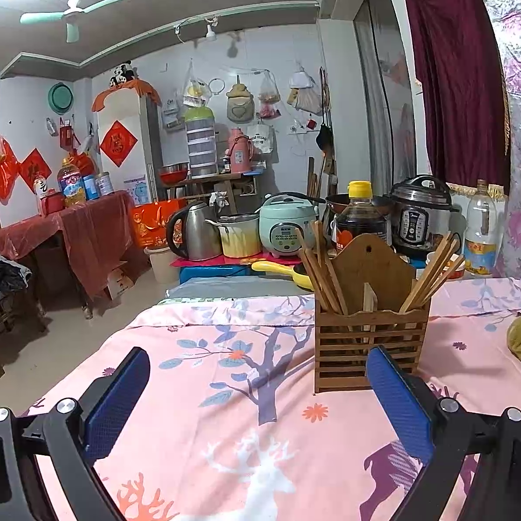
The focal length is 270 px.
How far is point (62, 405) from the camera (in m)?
0.061
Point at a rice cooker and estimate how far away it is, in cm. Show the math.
Pixel: (285, 213)
Endpoints: (280, 256), (295, 192)
Span in pixels = √((295 - 280)² + (256 - 192)²) = 66 px
Real span ≈ 23.6 cm
Distance = focal length · real span / span in pixels = 270 · 23.6 / 66 = 96.5 cm
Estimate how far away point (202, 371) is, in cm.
39.0
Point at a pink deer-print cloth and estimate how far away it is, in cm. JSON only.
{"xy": [227, 450], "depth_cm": 24.7}
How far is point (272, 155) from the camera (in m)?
2.260
